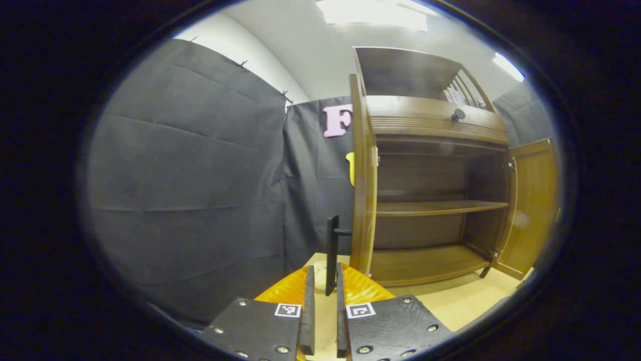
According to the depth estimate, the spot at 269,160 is 108.4 centimetres from the camera.
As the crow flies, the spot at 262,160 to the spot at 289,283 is 102.2 centimetres.
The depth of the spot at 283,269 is 104.5 centimetres.
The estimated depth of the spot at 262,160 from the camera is 101.6 centimetres.
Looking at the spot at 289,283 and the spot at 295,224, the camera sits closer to the spot at 289,283.
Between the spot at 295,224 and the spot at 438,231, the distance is 96.2 centimetres.
